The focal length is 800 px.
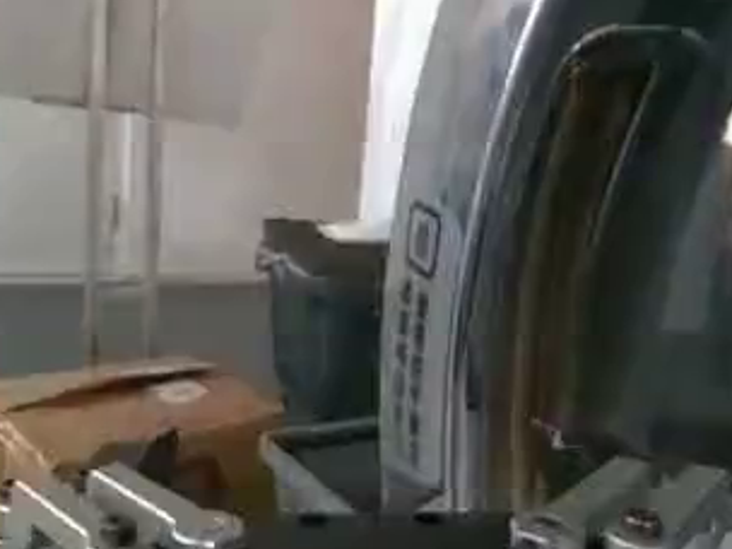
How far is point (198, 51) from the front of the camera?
1.421 meters

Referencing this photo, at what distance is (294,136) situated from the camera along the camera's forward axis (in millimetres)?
3123

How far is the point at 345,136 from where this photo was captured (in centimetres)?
321.6

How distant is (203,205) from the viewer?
9.869 feet

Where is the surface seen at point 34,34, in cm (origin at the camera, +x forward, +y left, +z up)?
(123.4, 53.0, 38.3)

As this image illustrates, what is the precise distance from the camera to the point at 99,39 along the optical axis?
4.161 feet

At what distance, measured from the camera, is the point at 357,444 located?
106.3 cm

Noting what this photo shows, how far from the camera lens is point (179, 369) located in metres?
1.174

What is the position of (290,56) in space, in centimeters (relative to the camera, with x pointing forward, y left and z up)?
(305.6, 29.7, 84.3)

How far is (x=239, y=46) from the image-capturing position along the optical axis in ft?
4.823

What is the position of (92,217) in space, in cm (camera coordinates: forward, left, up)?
(128.5, 45.0, 9.3)

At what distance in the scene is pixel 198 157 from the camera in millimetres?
2969
